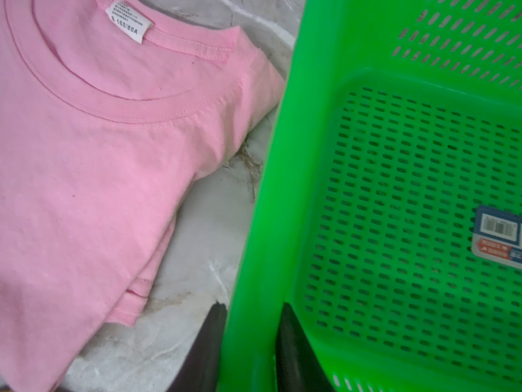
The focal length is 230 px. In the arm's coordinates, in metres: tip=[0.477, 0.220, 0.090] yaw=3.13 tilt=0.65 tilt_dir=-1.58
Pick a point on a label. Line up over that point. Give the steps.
Label: at (510, 244)
Where the gripper would land: (253, 316)
Error right in the picture ≈ 0.184 m
Error up in the picture ≈ 0.025 m
Picture right, in the arm's axes = (cos(yaw), sin(yaw)) = (cos(3.13), sin(3.13)) = (-1.000, 0.012)
Picture up, in the arm's axes = (-sin(yaw), cos(yaw)) = (-0.012, -1.000)
Move = error right × picture right + error up × picture up = 0.184 × (-1.000, 0.012) + 0.025 × (-0.012, -1.000) = (-0.184, -0.023) m
New position = tip + move = (0.477, 0.220) + (-0.184, -0.023) = (0.293, 0.197) m
Distance to move = √((-0.184)² + (-0.023)²) = 0.185 m
Lined up before the move (within 0.02 m)? 0.185 ≥ 0.02, so no
